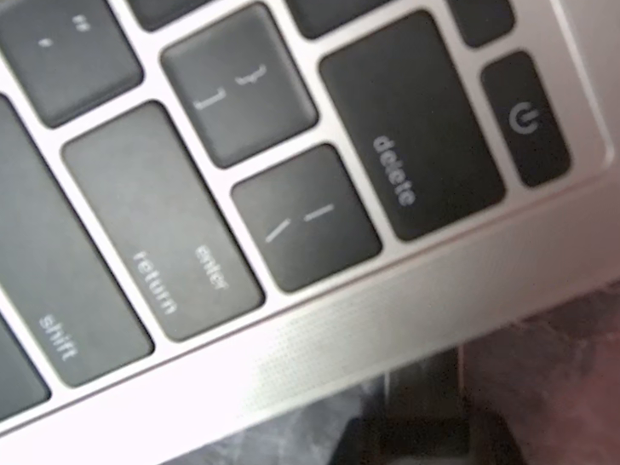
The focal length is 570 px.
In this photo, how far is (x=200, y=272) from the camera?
84 millimetres

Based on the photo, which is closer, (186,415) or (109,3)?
(109,3)

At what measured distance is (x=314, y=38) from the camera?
68mm

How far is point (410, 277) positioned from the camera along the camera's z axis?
7.8 centimetres

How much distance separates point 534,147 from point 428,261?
20 mm

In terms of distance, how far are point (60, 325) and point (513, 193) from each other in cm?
6.5

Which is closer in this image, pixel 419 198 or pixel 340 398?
pixel 419 198

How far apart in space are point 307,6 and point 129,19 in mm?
22

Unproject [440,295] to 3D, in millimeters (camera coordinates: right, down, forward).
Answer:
(18, 8, 78)

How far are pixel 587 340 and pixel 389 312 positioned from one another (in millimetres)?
33

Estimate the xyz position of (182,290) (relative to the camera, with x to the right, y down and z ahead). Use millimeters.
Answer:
(-16, 7, 85)

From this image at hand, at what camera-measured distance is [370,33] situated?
0.066 meters

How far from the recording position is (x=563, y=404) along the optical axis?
9.1 centimetres

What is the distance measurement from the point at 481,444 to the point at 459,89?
0.050 metres

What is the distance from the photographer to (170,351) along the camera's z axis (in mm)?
90

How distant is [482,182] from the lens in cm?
7.0

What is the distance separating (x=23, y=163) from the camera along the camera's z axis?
82 mm

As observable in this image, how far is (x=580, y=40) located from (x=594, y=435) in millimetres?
62

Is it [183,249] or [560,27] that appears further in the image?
[183,249]

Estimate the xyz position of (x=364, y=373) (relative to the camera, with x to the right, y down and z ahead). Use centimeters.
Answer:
(0.8, 1.8, 8.5)

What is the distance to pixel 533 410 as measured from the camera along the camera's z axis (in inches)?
3.65
